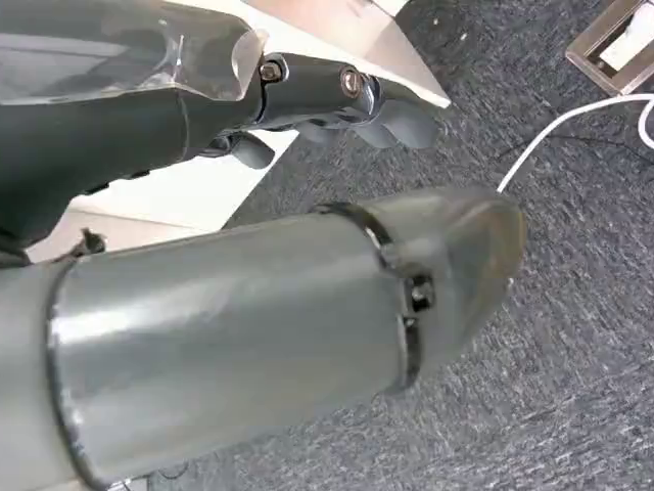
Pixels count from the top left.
From the look of it, the spot at (636,321) is 0.533 meters from the camera.
Of the spot at (214,195) and the spot at (648,258), the shallower in depth is the spot at (648,258).
Between the spot at (105,219) and the spot at (511,406), the greater distance from the camera belongs to the spot at (105,219).
